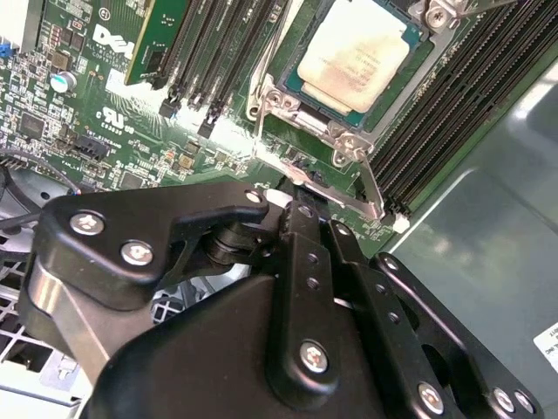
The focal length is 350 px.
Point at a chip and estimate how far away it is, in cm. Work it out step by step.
Location: (31, 127)
Edges: (20, 123), (42, 129)
Apparent span = √((42 − 20)² + (129 − 123)²) = 23 px
Physical span ≈ 1.2 cm
Depth = focal length × physical span ÷ apparent span = 350 × 1.2 ÷ 23 = 18.3 cm
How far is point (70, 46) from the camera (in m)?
0.166
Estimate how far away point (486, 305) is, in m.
0.153
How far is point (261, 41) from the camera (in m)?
0.164
